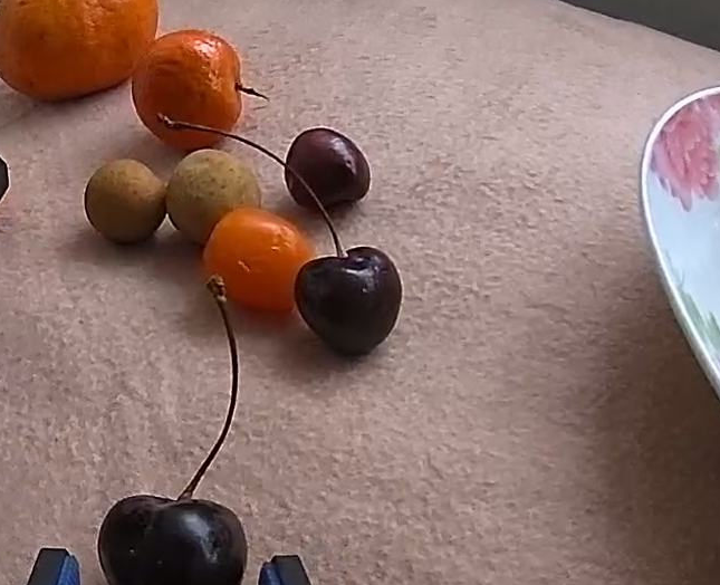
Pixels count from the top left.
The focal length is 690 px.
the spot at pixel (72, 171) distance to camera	22.1 centimeters
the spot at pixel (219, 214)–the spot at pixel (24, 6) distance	13.7 centimeters
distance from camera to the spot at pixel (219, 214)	17.9 centimeters
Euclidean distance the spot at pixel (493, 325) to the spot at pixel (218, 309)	7.0 centimeters
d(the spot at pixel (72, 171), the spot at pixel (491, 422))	16.3 centimeters
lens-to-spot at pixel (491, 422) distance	14.8 centimeters
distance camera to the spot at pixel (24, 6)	22.8 centimeters
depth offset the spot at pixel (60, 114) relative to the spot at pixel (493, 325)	8.0 centimeters
